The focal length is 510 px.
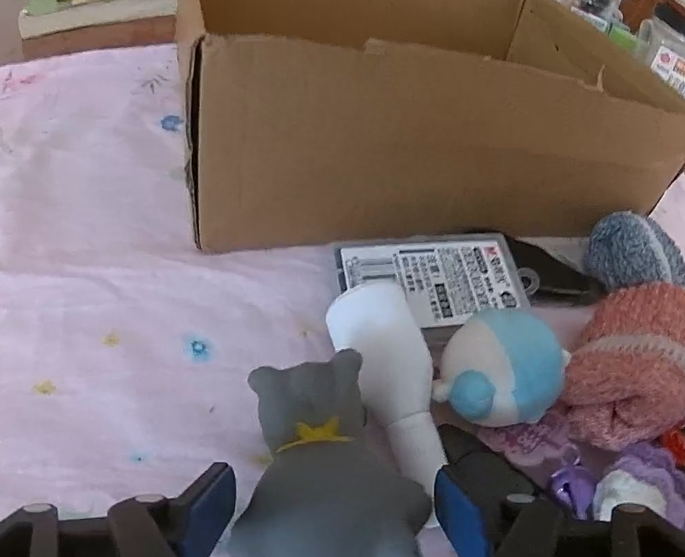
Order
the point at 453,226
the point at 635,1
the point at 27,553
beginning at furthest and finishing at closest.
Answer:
the point at 635,1 → the point at 453,226 → the point at 27,553

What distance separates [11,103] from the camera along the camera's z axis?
0.983ft

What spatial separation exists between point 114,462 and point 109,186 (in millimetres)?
157

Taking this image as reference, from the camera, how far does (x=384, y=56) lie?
0.577 ft

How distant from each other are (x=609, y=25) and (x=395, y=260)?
553mm

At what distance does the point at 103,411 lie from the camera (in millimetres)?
173

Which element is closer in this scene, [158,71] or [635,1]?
[158,71]

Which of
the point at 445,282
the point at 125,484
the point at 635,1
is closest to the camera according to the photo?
the point at 125,484

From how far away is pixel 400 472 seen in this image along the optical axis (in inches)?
6.69

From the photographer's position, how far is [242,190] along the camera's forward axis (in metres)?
0.212

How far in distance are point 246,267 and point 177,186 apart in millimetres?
70

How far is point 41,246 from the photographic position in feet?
0.720

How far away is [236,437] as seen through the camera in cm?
17.7

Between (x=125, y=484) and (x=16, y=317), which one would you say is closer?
(x=125, y=484)

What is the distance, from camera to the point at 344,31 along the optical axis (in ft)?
1.239

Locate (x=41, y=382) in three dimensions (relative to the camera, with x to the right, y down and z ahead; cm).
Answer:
(-11.8, 3.7, 17.4)

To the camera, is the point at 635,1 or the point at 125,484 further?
the point at 635,1

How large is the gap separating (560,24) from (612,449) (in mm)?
335

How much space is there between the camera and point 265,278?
23.1cm

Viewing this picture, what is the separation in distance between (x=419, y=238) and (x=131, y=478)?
0.178 meters

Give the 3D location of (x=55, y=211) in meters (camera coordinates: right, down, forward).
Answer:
(-0.148, -0.039, 0.236)

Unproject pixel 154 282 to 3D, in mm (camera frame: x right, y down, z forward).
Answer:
(-83, 0, 218)

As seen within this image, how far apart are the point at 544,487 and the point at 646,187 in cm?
20.7
